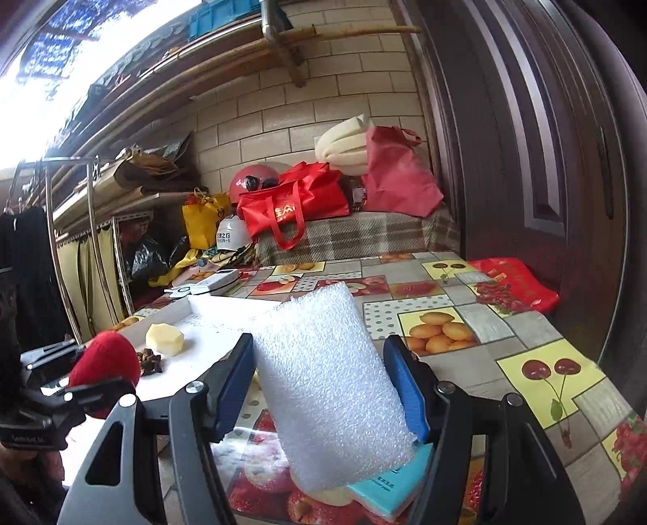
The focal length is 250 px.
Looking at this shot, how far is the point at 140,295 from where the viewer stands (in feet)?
3.569

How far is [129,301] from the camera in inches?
39.37

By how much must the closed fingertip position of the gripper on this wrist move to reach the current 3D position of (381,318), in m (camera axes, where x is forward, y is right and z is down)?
(0.265, 0.098, 0.036)

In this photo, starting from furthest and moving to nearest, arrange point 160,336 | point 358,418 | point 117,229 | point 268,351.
point 117,229
point 160,336
point 268,351
point 358,418

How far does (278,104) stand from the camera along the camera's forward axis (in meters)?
1.062

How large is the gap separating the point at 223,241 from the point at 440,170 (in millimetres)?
964

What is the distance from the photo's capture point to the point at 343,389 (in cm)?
9.0

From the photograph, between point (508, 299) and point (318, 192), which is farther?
point (318, 192)

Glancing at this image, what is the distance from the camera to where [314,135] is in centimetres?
109.0

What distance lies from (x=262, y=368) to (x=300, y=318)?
0.095 ft

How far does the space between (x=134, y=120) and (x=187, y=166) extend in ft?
1.445

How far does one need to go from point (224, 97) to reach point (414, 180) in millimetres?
1152

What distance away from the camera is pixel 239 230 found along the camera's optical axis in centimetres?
103.5

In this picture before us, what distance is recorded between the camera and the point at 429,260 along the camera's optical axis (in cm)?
63.0

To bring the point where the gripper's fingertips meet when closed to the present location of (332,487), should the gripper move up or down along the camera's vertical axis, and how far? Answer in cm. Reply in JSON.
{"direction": "down", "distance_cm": 4.8}

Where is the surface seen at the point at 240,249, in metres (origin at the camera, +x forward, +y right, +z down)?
(1.028, -0.340, -0.102)

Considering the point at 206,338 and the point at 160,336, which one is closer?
the point at 160,336

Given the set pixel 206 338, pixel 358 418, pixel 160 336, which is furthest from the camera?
pixel 206 338

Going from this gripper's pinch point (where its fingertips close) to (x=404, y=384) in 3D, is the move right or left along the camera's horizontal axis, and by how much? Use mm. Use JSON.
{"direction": "right", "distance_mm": 30}

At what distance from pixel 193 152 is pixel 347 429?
5.066ft

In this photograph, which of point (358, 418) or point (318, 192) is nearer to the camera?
point (358, 418)

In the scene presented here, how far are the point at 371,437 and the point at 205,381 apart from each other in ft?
0.211

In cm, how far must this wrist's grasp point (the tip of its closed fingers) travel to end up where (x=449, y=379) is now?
18.7

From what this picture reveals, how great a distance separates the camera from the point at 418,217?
753 millimetres

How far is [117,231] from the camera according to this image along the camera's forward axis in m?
0.928

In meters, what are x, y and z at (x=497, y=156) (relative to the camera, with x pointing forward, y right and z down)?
(0.643, 0.622, -0.414)

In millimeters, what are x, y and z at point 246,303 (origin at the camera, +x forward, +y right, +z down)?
(424, -130, 53)
